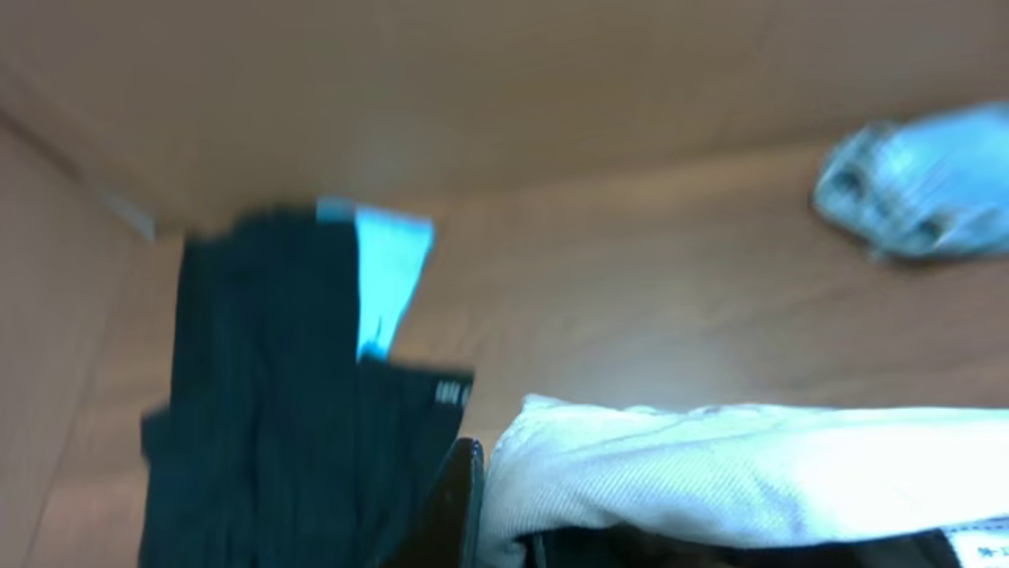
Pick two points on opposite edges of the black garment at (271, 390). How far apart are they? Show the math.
Physical span ≈ 35.1 cm
Endpoints: (173, 389), (442, 393)
Span in the image = √((442 - 173)² + (393 - 389)²) = 269 px
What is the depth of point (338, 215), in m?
0.78
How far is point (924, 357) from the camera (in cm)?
60.7
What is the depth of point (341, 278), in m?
0.73
